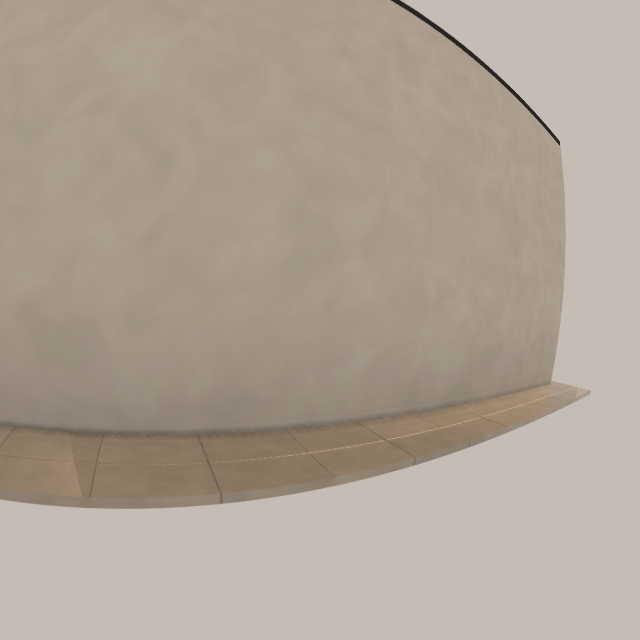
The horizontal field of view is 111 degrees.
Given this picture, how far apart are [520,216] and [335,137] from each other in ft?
7.304

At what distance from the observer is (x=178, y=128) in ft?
4.405

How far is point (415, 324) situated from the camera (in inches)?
86.97

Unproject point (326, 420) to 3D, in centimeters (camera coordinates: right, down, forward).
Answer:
(3.9, 60.8, 194.3)

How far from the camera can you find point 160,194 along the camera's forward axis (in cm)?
135.8

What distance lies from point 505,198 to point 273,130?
230.0cm

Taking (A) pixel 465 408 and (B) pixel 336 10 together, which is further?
(A) pixel 465 408

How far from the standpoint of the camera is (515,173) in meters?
2.758

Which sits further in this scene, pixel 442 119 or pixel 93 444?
pixel 442 119

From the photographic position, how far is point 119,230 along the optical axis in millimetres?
1289

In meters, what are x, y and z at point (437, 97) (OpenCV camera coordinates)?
(0.949, -1.797, 2.141)

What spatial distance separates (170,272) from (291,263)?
24.68 inches

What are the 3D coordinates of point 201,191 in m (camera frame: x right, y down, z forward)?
(-0.573, -0.622, 1.452)

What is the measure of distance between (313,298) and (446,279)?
111.5 cm

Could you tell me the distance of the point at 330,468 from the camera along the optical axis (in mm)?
1411

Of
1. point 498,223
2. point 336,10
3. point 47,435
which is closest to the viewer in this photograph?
point 47,435

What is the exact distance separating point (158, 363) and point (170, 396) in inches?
6.98

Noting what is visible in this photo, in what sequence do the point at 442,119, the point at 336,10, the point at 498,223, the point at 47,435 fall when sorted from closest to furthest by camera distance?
1. the point at 47,435
2. the point at 336,10
3. the point at 442,119
4. the point at 498,223

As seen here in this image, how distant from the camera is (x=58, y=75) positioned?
37.97 inches

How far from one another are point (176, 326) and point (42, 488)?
95.3cm

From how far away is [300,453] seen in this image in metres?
1.534

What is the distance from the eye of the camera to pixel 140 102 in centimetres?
122.2

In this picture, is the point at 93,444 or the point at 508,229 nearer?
the point at 93,444
